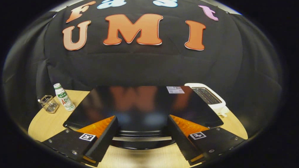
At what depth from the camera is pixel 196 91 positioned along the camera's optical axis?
0.397 metres

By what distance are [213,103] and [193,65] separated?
1.641ft

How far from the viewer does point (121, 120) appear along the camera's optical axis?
0.172 m

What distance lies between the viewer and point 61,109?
0.367 meters

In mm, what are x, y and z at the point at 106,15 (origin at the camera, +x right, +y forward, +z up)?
(-312, 502, 609)

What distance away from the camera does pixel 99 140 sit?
7.2 centimetres

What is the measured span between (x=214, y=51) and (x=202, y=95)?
1.977ft

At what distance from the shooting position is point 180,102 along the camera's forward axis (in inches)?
9.49

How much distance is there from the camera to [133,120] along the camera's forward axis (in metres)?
0.177

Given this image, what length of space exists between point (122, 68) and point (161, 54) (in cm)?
31.7

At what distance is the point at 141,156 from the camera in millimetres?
225

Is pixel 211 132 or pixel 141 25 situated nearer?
pixel 211 132

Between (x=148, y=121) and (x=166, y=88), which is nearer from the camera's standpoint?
(x=148, y=121)

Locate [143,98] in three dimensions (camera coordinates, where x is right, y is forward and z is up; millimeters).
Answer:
(-17, 255, -44)

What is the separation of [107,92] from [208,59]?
0.816m

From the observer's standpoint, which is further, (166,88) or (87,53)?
(87,53)

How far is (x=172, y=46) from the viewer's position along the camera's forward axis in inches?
25.65

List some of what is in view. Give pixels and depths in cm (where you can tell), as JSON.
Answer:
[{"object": "toaster oven", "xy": [143, 101], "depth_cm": 24.2}, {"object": "white slot toaster", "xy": [211, 97], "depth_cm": 34.7}, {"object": "small glass cup", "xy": [49, 103]}, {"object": "green cap", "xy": [56, 86]}, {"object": "wooden table", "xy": [45, 123]}, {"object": "dark curved handle bar", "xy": [143, 143]}]
